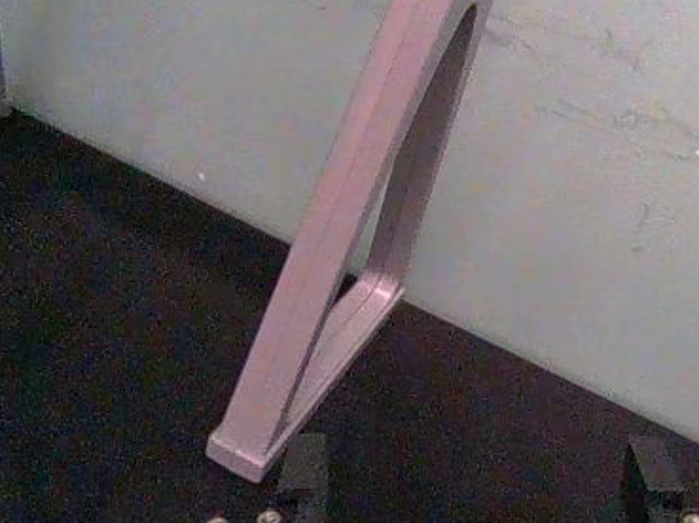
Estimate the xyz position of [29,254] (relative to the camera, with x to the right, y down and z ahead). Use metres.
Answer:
(-0.156, -0.004, 0.388)

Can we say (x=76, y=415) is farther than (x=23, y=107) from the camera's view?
No

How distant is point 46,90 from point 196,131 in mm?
108

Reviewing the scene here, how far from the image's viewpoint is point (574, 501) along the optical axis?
1.140ft

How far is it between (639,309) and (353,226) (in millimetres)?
210

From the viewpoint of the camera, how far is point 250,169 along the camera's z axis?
464 millimetres

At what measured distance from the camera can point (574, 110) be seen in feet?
1.23

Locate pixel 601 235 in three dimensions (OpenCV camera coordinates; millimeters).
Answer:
(138, -14, 396)

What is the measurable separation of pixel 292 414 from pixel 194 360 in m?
0.06

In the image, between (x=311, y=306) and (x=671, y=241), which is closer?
(x=311, y=306)

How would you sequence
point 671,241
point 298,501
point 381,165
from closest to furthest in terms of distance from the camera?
1. point 298,501
2. point 381,165
3. point 671,241

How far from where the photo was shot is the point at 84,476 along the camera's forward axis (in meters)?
0.29

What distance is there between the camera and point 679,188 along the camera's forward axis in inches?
14.61

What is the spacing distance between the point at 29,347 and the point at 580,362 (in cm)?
28.7

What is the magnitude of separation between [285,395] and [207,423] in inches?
1.93

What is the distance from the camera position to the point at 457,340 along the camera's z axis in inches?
16.89

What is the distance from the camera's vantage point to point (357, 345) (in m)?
0.38

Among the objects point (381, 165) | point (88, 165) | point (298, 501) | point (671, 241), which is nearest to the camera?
point (298, 501)

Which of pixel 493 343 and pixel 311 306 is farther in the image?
pixel 493 343

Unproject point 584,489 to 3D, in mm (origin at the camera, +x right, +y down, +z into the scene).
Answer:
(114, 111, 355)

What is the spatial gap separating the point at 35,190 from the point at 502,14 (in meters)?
0.27

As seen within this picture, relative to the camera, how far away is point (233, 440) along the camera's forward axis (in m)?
0.31

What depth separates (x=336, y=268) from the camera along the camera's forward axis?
0.28 metres
